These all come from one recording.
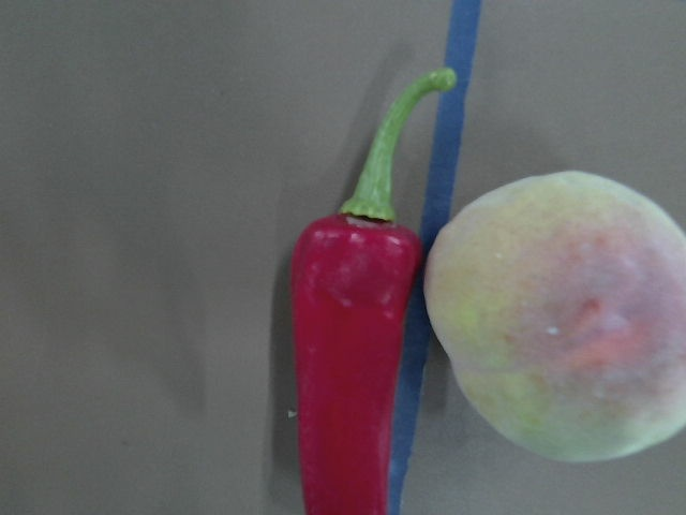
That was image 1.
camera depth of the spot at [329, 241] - 6.0 in
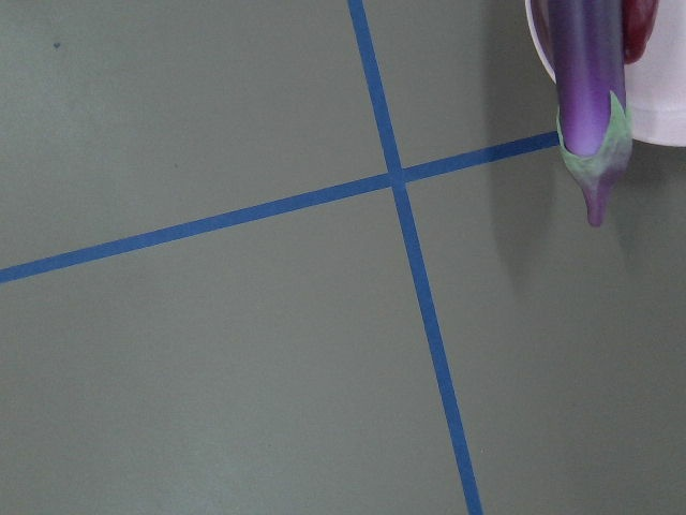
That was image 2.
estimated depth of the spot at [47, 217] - 14.6 in
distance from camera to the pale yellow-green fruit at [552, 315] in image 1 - 4.6 in
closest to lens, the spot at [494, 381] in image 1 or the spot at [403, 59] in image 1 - the spot at [494, 381] in image 1
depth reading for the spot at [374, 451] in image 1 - 6.0 in
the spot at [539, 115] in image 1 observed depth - 6.8 in
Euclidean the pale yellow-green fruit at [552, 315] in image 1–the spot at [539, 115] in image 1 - 3.4 in
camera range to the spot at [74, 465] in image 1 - 7.6 in
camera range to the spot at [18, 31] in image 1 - 6.6 in
